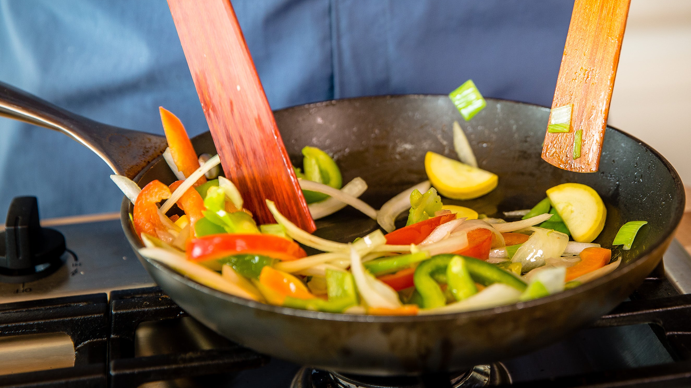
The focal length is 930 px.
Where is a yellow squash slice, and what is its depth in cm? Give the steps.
Pixel: (458, 177)
Edges: (424, 166), (492, 189)
Size in the image = √((492 − 424)² + (189 − 166)²) = 72 px
True size ≈ 4.7 cm
Depth = focal length × true size ÷ size in the image = 930 × 4.7 ÷ 72 = 60.7 cm
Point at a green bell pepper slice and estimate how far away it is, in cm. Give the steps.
Pixel: (472, 266)
Edges: (413, 280), (522, 281)
Size in the image = √((522 − 413)² + (281 − 280)²) = 109 px
True size ≈ 5.2 cm
Depth = focal length × true size ÷ size in the image = 930 × 5.2 ÷ 109 = 44.4 cm
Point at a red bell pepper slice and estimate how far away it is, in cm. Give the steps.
Pixel: (243, 247)
Edges: (188, 246), (303, 249)
Size in the image = √((303 − 188)² + (249 − 246)²) = 115 px
True size ≈ 5.4 cm
Depth = focal length × true size ÷ size in the image = 930 × 5.4 ÷ 115 = 43.7 cm
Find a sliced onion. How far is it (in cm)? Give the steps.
Pixel: (196, 271)
Edges: (138, 250), (260, 300)
Size in the image = √((260 − 138)² + (300 − 250)²) = 132 px
True size ≈ 6.1 cm
Depth = focal length × true size ÷ size in the image = 930 × 6.1 ÷ 132 = 43.0 cm
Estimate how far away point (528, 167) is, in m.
0.62
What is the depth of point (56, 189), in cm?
71.6
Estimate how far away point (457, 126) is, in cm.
63.9
